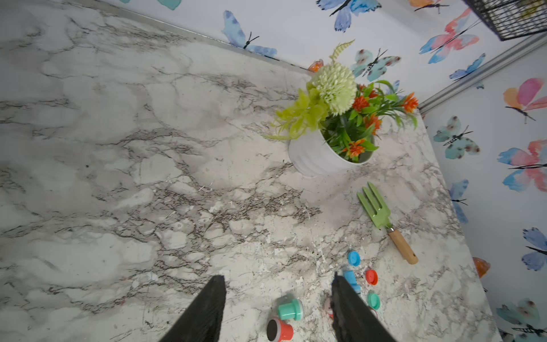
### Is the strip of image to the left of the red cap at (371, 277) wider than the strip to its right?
yes

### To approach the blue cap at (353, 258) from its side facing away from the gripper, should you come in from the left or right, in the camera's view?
right

